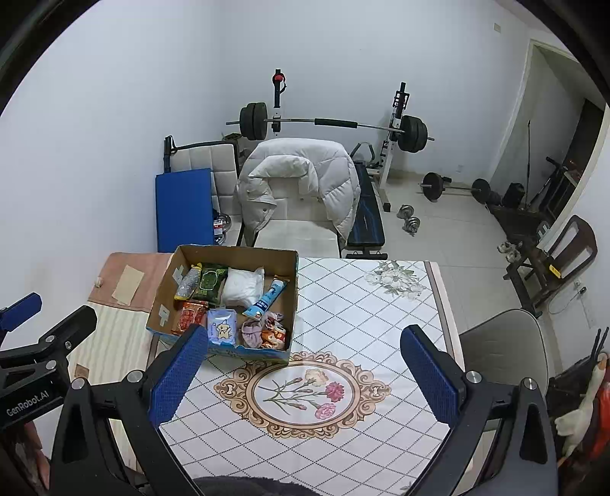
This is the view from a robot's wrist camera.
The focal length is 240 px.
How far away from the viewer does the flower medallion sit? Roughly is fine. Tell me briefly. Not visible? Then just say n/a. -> Seen from the camera, the flower medallion lies at a depth of 471mm.
